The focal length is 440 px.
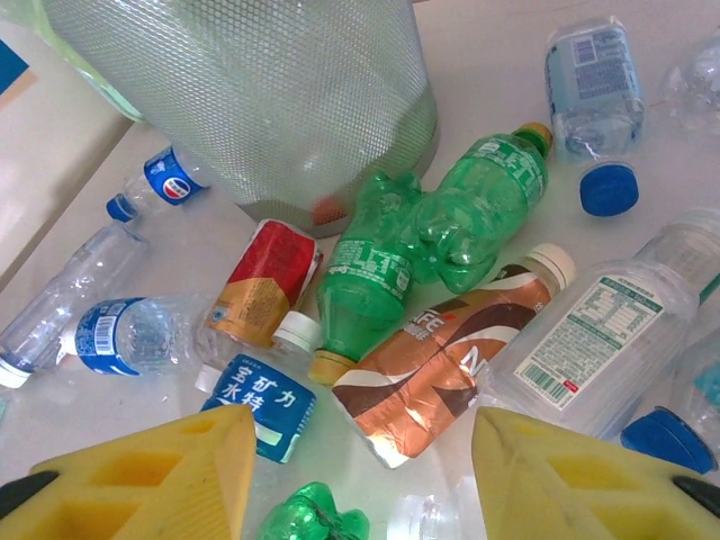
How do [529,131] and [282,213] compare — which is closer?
[529,131]

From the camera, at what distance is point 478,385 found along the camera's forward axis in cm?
22.1

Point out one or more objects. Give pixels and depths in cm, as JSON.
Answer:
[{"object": "white cap", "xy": [298, 330], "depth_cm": 29.3}, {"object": "white-and-green label", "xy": [596, 338], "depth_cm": 20.0}, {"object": "Pepsi-labelled bottle", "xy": [169, 186], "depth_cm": 47.3}, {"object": "brown-wrapped bottle", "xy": [439, 371], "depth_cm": 22.8}, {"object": "red-and-orange bottle", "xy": [264, 281], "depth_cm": 31.3}, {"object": "loose blue cap", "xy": [610, 188], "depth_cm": 27.2}]

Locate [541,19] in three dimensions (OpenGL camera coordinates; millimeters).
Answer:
(186, 254, -444)

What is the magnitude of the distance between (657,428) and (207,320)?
271 mm

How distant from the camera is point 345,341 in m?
0.278

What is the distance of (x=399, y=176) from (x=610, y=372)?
0.193 m

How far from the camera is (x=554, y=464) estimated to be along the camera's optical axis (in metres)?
0.069

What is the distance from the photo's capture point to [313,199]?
0.350 m

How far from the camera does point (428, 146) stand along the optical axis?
38.0 cm

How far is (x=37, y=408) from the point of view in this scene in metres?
0.414

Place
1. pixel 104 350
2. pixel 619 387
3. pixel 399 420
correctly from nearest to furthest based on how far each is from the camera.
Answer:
pixel 619 387, pixel 399 420, pixel 104 350

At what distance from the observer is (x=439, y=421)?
8.96 inches

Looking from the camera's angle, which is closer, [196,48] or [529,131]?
[196,48]

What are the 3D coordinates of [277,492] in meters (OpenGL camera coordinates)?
(-0.052, -0.143, -0.283)

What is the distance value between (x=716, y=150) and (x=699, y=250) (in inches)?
4.56

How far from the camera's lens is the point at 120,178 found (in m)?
0.602

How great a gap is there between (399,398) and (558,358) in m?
0.078
